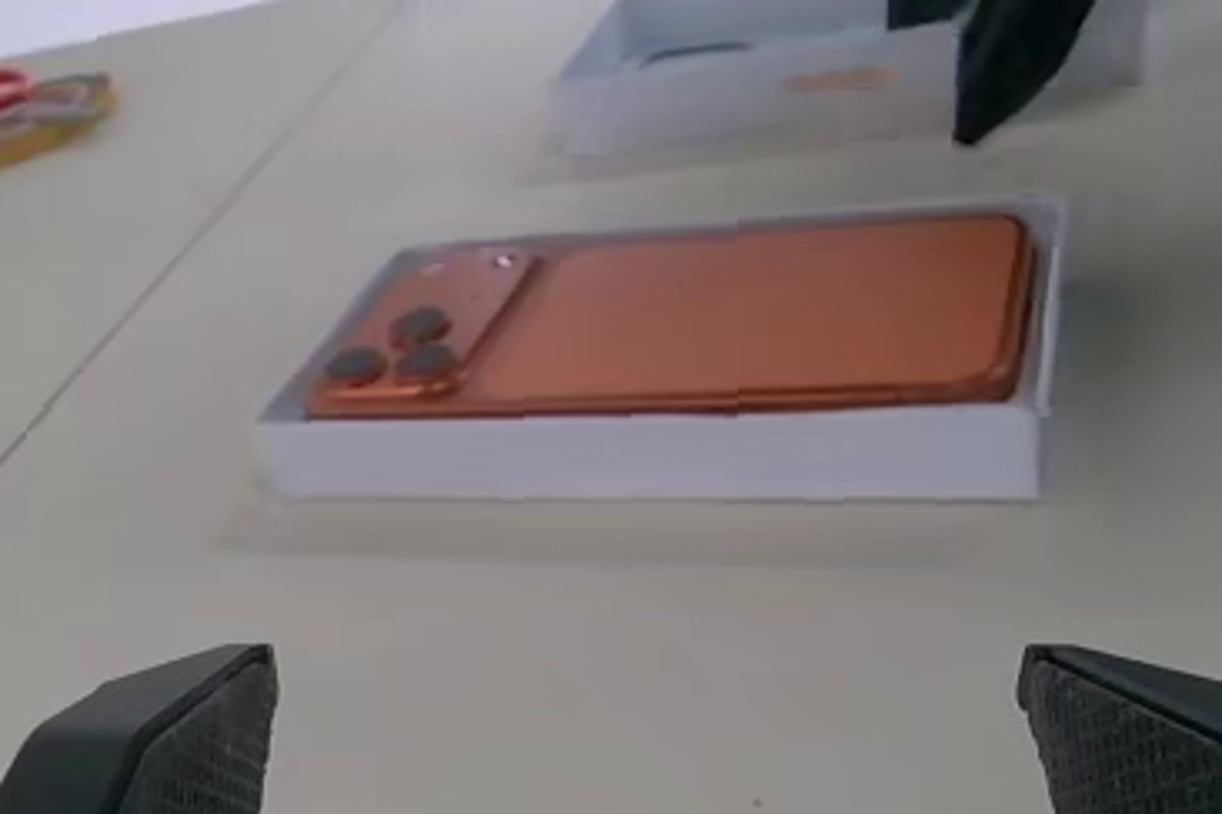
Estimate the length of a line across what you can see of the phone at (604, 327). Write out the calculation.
Actual span ≈ 15.6 cm
Edges: (341, 342), (1025, 304)
Span in pixels = √((1025 − 341)² + (342 − 304)²) = 685 px
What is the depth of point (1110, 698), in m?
0.090
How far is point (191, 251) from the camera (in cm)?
46.5
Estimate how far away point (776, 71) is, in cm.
40.7
